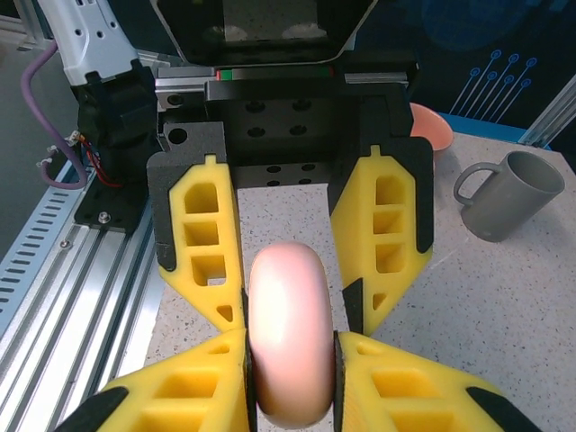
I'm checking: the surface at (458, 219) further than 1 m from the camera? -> No
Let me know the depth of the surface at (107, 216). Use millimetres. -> About 415 mm from the camera.
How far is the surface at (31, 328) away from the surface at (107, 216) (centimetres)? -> Straight line: 13.9 cm.
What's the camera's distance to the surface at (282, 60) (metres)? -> 0.121 m from the camera.
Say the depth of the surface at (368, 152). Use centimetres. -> I'd say 12.1 cm.
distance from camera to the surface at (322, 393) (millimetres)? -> It's roughly 81 mm from the lens.
